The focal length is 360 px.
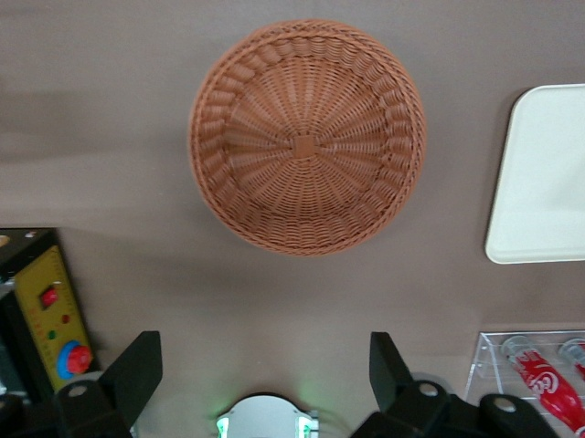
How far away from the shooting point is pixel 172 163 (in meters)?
0.50

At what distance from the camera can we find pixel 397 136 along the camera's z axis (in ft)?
1.50

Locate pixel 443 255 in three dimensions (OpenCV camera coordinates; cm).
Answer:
(23.7, 5.0, 56.4)

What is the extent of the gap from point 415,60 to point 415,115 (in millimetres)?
84

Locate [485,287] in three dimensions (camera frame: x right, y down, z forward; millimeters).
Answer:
(319, 107, 590)

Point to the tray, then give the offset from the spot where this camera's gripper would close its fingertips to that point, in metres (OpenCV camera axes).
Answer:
[539,182], offset (0.369, -0.112, 0.349)

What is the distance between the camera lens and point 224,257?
0.56 meters

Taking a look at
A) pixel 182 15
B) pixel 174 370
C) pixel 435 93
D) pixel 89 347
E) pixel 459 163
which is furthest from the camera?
pixel 174 370

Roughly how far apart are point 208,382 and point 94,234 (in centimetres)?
34.8

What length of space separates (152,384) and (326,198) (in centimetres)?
39.9

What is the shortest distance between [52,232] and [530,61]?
70.6cm

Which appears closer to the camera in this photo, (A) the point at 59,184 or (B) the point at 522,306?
(A) the point at 59,184

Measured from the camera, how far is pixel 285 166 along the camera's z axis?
0.49 meters

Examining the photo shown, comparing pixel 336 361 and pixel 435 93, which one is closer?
pixel 435 93

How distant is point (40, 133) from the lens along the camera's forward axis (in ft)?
1.58

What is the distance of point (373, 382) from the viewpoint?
14.1 centimetres

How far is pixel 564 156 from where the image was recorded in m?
0.50

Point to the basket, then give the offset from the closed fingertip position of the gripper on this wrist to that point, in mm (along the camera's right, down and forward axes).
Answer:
(308,137), offset (30, -168, 309)

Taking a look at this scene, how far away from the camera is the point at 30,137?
0.48 m
